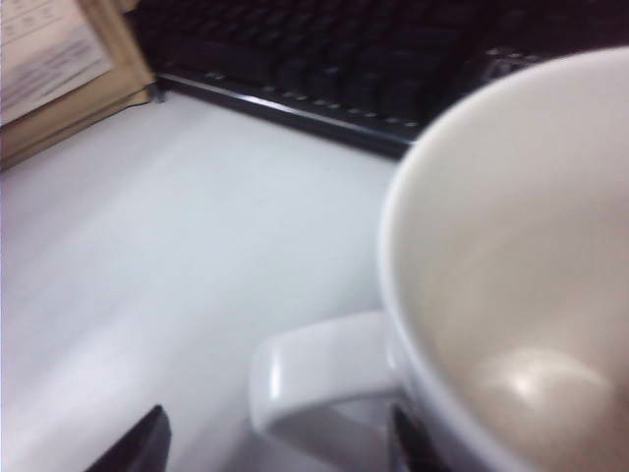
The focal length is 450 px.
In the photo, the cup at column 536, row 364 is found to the right of the gripper.
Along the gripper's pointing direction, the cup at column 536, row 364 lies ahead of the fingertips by 4.6 cm.
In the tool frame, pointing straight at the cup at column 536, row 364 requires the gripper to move down.
